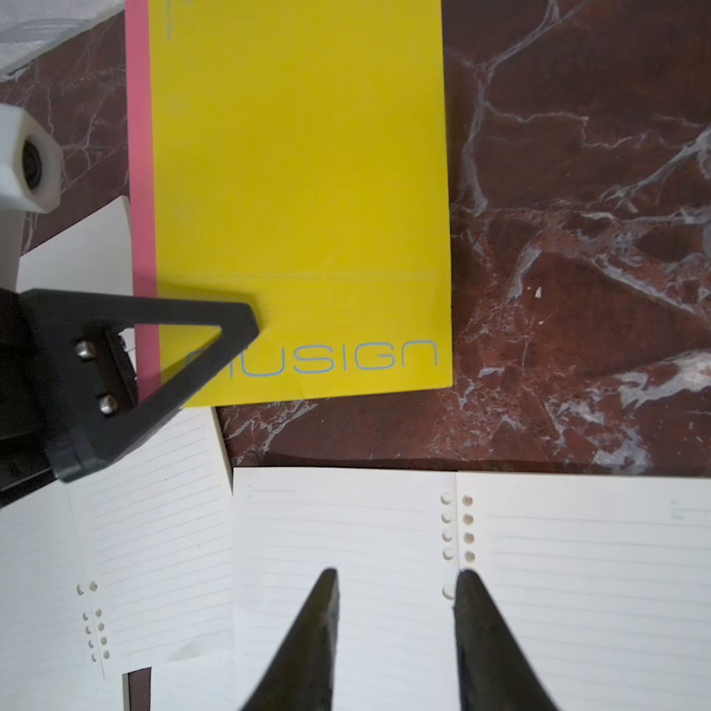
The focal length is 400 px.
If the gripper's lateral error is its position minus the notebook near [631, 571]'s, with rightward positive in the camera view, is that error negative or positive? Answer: negative
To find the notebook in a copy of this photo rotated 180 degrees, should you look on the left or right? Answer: left
